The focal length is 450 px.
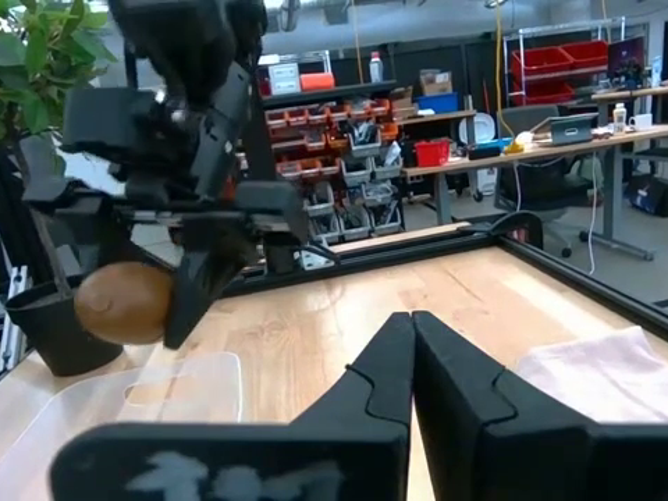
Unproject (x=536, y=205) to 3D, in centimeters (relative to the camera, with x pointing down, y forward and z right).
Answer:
(-28.1, 270.2, 126.1)

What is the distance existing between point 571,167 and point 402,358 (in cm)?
330.2

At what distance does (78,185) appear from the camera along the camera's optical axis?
0.30 meters

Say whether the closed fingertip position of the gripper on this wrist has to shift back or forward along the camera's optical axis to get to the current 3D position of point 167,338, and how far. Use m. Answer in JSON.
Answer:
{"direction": "forward", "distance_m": 0.158}

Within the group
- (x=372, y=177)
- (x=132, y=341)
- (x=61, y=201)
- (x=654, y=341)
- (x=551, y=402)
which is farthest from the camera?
(x=372, y=177)

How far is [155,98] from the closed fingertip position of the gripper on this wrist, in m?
0.20

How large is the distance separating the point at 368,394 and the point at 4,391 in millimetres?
625

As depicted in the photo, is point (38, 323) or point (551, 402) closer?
point (551, 402)

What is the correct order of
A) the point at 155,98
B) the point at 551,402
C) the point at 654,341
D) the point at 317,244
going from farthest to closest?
the point at 317,244 > the point at 654,341 > the point at 155,98 > the point at 551,402

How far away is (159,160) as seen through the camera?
269 millimetres

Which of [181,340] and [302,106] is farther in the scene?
[302,106]

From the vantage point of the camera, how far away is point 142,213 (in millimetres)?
298

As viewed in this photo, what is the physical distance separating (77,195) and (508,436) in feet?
1.03

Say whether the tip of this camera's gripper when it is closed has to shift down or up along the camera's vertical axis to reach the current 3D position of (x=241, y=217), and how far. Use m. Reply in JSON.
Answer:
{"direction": "up", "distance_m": 0.038}

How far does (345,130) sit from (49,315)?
181.3 centimetres

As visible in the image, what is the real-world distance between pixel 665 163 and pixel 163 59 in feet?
14.33

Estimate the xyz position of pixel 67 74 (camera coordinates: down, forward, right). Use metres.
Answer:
(-0.178, 0.470, -0.268)

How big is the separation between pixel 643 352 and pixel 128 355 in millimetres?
565

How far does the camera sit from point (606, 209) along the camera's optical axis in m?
2.77

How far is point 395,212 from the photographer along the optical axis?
7.504 ft

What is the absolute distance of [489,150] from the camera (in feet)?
7.62

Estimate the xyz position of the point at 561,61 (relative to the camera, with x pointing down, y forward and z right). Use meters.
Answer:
(-1.879, 4.290, 2.267)

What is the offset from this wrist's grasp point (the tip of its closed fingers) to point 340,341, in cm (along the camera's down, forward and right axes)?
(8.7, 41.2, -1.0)

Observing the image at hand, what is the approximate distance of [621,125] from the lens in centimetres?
250.1

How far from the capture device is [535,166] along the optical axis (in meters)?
2.67

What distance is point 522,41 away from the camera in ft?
14.38

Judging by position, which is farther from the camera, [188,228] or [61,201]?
[61,201]
